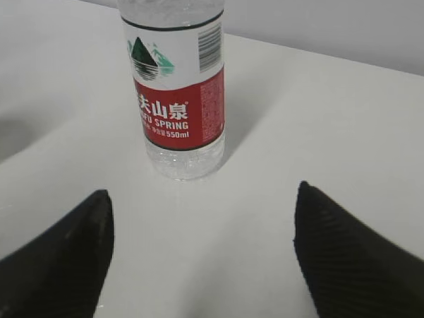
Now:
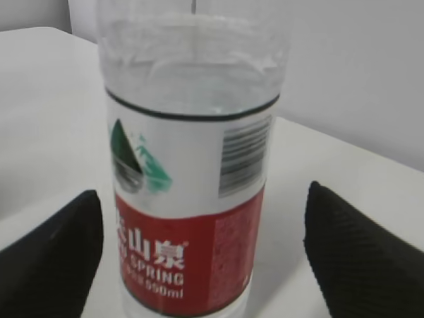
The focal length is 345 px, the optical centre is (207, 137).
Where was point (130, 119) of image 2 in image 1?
[145, 35]
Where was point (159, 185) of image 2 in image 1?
[168, 70]
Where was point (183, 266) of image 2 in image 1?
[186, 117]
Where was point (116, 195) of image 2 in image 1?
[140, 86]
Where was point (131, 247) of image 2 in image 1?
[155, 114]
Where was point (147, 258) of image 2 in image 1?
[165, 117]
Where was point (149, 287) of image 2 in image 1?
[169, 135]
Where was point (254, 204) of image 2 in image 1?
[219, 77]
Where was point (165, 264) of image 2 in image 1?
[176, 118]
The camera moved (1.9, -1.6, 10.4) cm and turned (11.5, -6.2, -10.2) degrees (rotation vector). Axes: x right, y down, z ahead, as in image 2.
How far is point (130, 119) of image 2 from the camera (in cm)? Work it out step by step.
Match in image 1: (145, 35)
Lens distortion: small
Without the rotation = (145, 35) rotated by (-11.5, 6.2, 10.2) degrees = (197, 102)
Shift in x = 197 − 130 = 67 px
Pixels from centre = 197 − 207 = -10 px
Depth = (focal length × move right − pixels from centre × move ahead) / shift = (345 × 1.9 − (-10) × 10.4) / 67 = (655.5 − (-104)) / 67 = 759.5 / 67 = 11.3 cm
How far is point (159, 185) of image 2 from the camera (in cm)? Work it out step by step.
Match in image 1: (168, 70)
Lens distortion: small
Without the rotation = (168, 70) rotated by (-11.5, 6.2, 10.2) degrees = (212, 138)
Shift in x = 212 − 159 = 53 px
Pixels from centre = 212 − 207 = 5 px
Depth = (focal length × move right − pixels from centre × move ahead) / shift = (345 × 1.9 − 5 × 10.4) / 53 = (655.5 − 52) / 53 = 603.5 / 53 = 11.4 cm
